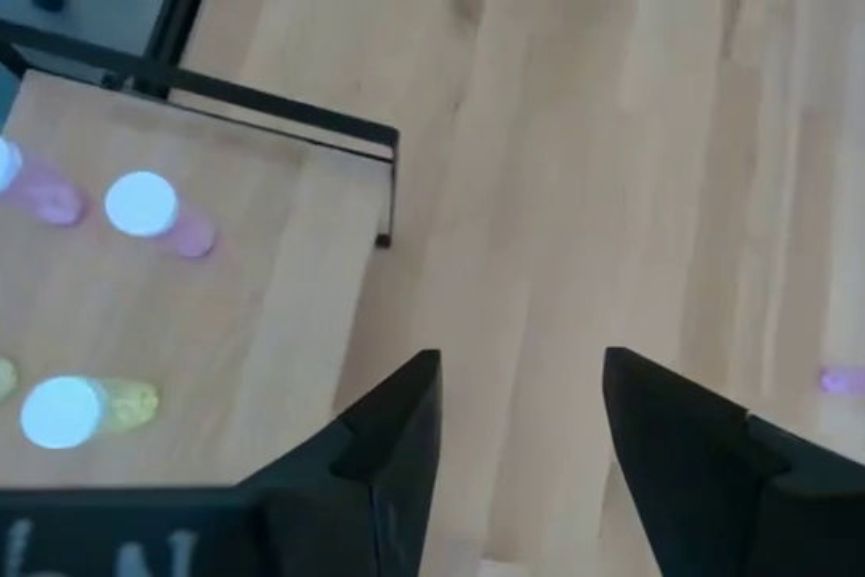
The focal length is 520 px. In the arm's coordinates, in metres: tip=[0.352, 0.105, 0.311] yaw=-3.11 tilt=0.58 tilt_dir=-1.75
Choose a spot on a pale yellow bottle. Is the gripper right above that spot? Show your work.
Pale yellow bottle: pixel (68, 411)
Spot straight below the gripper: (427, 385)
Error right in the image ≈ -0.150 m
Error up in the image ≈ -0.014 m
Image right, in the arm's axes = (cos(yaw), sin(yaw)) = (cos(-3.11), sin(-3.11)) = (-1.000, -0.032)
Image up, in the arm's axes = (-sin(yaw), cos(yaw)) = (0.032, -1.000)
Move = error right · image right + error up · image up = -0.150 · (-1.000, -0.032) + (-0.014) · (0.032, -1.000) = (0.150, 0.019) m
New position = tip + move = (0.352, 0.105) + (0.150, 0.019) = (0.502, 0.124) m
Distance to move = √(0.150² + 0.019²) = 0.151 m
Lined up (within 0.02 m)? 0.151 ≥ 0.02, so no
